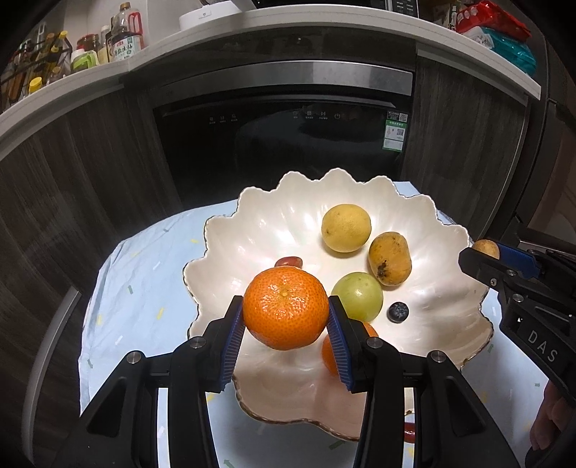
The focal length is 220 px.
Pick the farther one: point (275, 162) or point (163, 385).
I'd go with point (275, 162).
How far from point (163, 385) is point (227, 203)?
My estimate is 31.8 cm.
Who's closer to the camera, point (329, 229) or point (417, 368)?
Point (417, 368) is in front.
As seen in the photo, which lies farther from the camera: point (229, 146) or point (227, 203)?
The farther one is point (229, 146).
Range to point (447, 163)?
Estimated at 36.3 cm.
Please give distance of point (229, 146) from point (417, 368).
About 51.3 cm apart.
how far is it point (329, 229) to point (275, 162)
They're about 30.5 cm apart.
